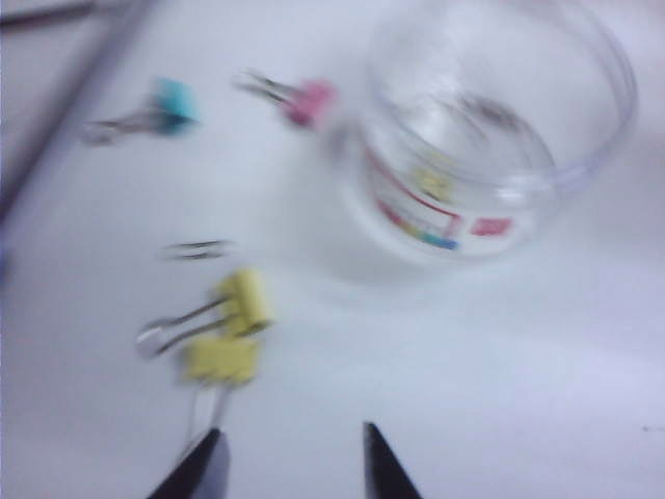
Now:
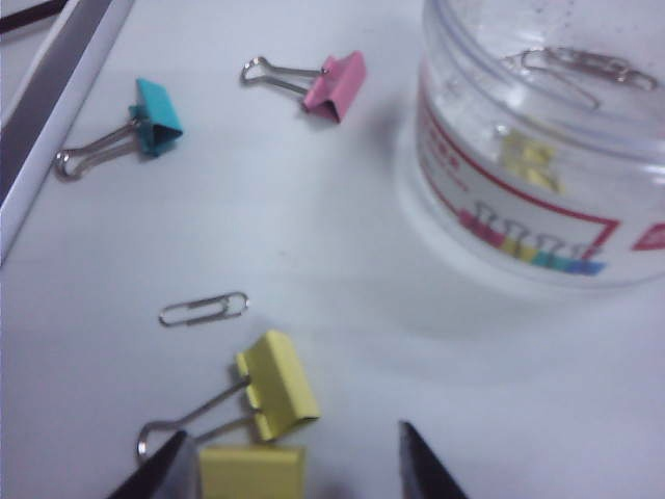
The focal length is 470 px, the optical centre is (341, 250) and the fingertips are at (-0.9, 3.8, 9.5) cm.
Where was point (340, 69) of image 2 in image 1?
[312, 90]
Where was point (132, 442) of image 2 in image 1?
[134, 335]
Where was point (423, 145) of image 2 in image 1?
[364, 155]
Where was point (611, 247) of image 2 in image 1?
[457, 231]
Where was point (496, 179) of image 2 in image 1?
[397, 182]
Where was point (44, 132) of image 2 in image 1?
[73, 108]
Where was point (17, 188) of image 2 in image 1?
[53, 148]
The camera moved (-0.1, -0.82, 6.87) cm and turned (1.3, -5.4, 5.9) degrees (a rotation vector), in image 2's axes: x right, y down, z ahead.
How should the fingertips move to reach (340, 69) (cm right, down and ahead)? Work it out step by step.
Match in image 1: (312, 90)
Lens distortion: small
Without the rotation = (312, 90) rotated by (-1.3, 5.4, -5.9) degrees = (341, 104)
Parallax in y = 104 - 69 = 35 px
Pixels from centre = 104 - 250 = -146 px
Depth = (focal length * move down - pixels from centre * move ahead) / parallax = (470 * (-0.82) - (-146) * 6.87) / 35 = (-385.4 - (-1003.02)) / 35 = 617.62 / 35 = 17.6 cm
Right of the camera = (x - centre x) * depth / focal length = (340 - 341) * 17.6 / 470 = 0.0 cm
Down from the camera = (y - centre y) * depth / focal length = (69 - 250) * 17.6 / 470 = -6.8 cm
Offset = (right, down, depth) - fingertips = (0.0, -6.8, 17.6) - (-0.9, 3.8, 9.5) = (0.9, -10.6, 8.1) cm
Would closing now pinch that exact spot? no
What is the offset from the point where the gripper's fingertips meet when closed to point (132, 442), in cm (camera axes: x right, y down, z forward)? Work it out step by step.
Match in image 1: (134, 335)
Lens distortion: small
Without the rotation = (134, 335) rotated by (-1.3, 5.4, -5.9) degrees = (194, 361)
Parallax in y = 361 - 442 = -81 px
Pixels from centre = 361 - 250 = 111 px
Depth = (focal length * move down - pixels from centre * move ahead) / parallax = (470 * (-0.82) - 111 * 6.87) / (-81) = (-385.4 - 762.57) / (-81) = -1147.97 / (-81) = 14.2 cm
Right of the camera = (x - centre x) * depth / focal length = (132 - 341) * 14.2 / 470 = -6.3 cm
Down from the camera = (y - centre y) * depth / focal length = (442 - 250) * 14.2 / 470 = 5.8 cm
Offset = (right, down, depth) - fingertips = (-6.3, 5.8, 14.2) - (-0.9, 3.8, 9.5) = (-5.4, 2.0, 4.7) cm
Would closing now pinch that exact spot? no
